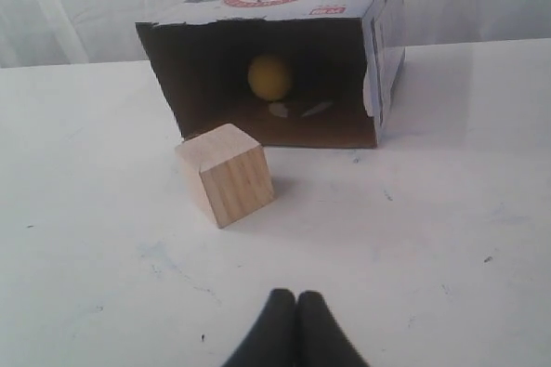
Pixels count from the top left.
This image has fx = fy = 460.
Aiming the end effector at the box near (344, 48) requires, in the camera image, a move up.
Measured from the fingertips, the cube near (224, 162) is 270 mm away.
Along where the gripper points, the separation between its tips and the box near (344, 48) is 330 mm.
The yellow tennis ball near (269, 72) is located 429 mm from the end effector's fingertips.
The side offset from the fingertips to the box near (344, 48) works out to 47 mm to the right.
